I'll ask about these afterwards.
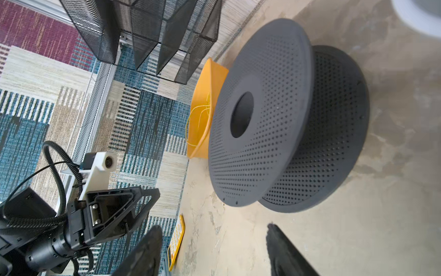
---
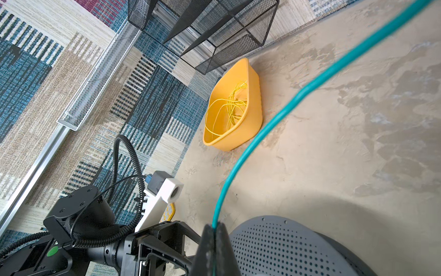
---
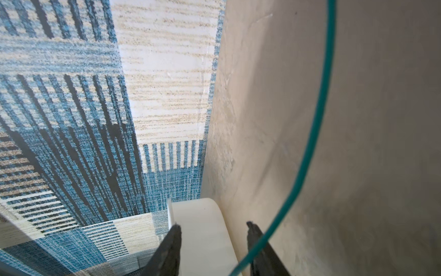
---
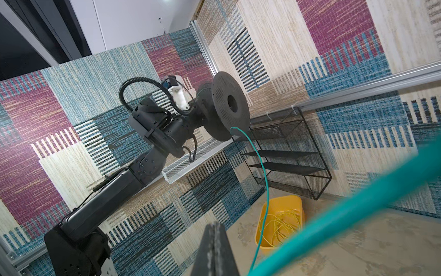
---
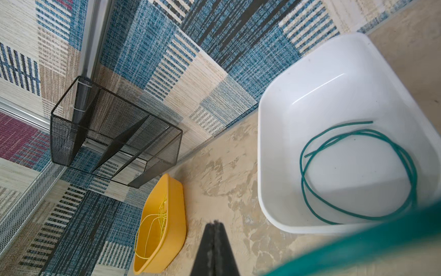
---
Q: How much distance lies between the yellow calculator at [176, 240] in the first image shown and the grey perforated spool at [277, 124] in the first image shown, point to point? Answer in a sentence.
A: The estimated distance from the grey perforated spool at [277, 124] in the first image shown to the yellow calculator at [176, 240] in the first image shown is 55.5 cm.
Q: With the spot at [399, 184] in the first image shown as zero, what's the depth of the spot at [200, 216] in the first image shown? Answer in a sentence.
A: The spot at [200, 216] in the first image shown is farther from the camera than the spot at [399, 184] in the first image shown by 31.9 cm.
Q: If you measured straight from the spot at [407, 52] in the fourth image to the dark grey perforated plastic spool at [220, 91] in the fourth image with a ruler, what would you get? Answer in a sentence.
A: distance from the spot at [407, 52] in the fourth image to the dark grey perforated plastic spool at [220, 91] in the fourth image is roughly 43.3 cm
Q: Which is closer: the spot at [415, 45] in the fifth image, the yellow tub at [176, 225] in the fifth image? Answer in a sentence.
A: Of the yellow tub at [176, 225] in the fifth image and the spot at [415, 45] in the fifth image, the one nearer the lens is the spot at [415, 45] in the fifth image.
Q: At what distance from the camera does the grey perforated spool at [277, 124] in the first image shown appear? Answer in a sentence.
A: The camera sees the grey perforated spool at [277, 124] in the first image shown at a depth of 14.3 cm.
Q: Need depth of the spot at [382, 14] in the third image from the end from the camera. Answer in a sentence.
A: Looking through the camera, the spot at [382, 14] in the third image from the end is about 5.9 cm away.
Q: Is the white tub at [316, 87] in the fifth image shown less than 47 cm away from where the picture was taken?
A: yes
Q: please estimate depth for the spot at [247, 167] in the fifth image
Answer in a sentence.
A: The estimated depth of the spot at [247, 167] in the fifth image from the camera is 37.2 cm.
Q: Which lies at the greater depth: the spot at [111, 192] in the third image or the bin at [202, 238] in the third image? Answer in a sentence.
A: Comparing the bin at [202, 238] in the third image and the spot at [111, 192] in the third image, the more distant object is the spot at [111, 192] in the third image.
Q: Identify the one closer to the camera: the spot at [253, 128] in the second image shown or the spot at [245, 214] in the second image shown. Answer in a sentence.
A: The nearer to the camera, of the spot at [253, 128] in the second image shown and the spot at [245, 214] in the second image shown, is the spot at [245, 214] in the second image shown.
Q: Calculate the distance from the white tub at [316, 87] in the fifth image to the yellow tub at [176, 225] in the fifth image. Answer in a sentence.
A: In the real scene, the white tub at [316, 87] in the fifth image and the yellow tub at [176, 225] in the fifth image are separated by 40.8 cm, point to point.
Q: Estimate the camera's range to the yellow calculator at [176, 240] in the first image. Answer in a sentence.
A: The depth of the yellow calculator at [176, 240] in the first image is 55.4 cm.
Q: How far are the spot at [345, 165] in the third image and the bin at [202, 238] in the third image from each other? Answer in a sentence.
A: Between the spot at [345, 165] in the third image and the bin at [202, 238] in the third image, the distance is 15.9 cm.
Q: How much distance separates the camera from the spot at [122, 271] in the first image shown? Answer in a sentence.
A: Relative to the camera, the spot at [122, 271] in the first image shown sits at a depth of 6.2 cm.
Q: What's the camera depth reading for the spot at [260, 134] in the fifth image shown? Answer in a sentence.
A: The spot at [260, 134] in the fifth image shown lies at roughly 28.3 cm from the camera.
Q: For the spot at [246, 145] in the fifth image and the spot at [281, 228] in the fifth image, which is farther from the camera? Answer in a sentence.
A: Out of the spot at [246, 145] in the fifth image and the spot at [281, 228] in the fifth image, the one further from the camera is the spot at [246, 145] in the fifth image.
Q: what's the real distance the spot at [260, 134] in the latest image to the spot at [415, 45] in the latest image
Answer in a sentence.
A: The Euclidean distance from the spot at [260, 134] in the latest image to the spot at [415, 45] in the latest image measures 22.2 cm.
